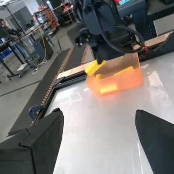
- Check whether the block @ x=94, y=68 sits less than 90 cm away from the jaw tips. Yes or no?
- Yes
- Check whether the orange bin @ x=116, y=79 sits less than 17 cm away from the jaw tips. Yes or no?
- No
